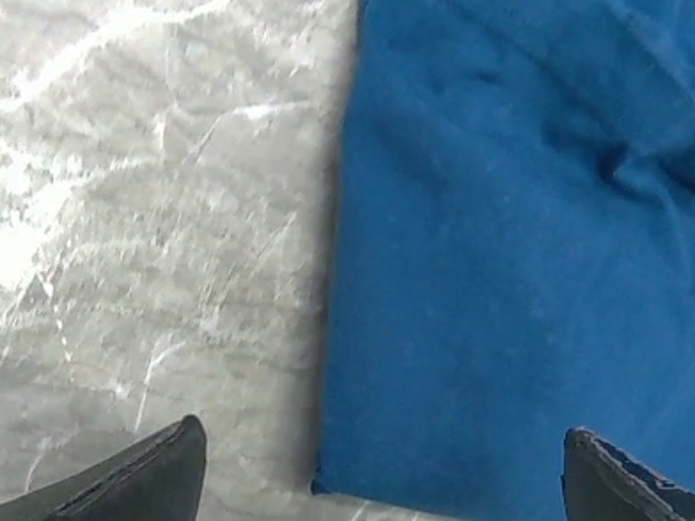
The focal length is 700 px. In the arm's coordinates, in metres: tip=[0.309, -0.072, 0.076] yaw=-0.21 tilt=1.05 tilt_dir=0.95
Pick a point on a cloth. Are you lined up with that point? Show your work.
Cloth: at (559, 142)
Going straight down, the gripper lands at: (262, 425)
Gap right in the picture: about 0.091 m
Gap up in the picture: about 0.094 m
Picture right, in the arm's axes = (cos(yaw), sin(yaw)) = (cos(-0.21), sin(-0.21)) = (0.978, -0.208)
Picture up, in the arm's axes = (-sin(yaw), cos(yaw)) = (0.208, 0.978)
Move = gap right * picture right + gap up * picture up = 0.091 * (0.978, -0.208) + 0.094 * (0.208, 0.978) = (0.109, 0.073) m
Goal = tip + move = (0.309, -0.072) + (0.109, 0.073) = (0.418, 0.001) m
Length of the move = sqrt(0.109^2 + 0.073^2) = 0.131 m
Lined up (within 0.02 m)? 0.131 >= 0.02, so no
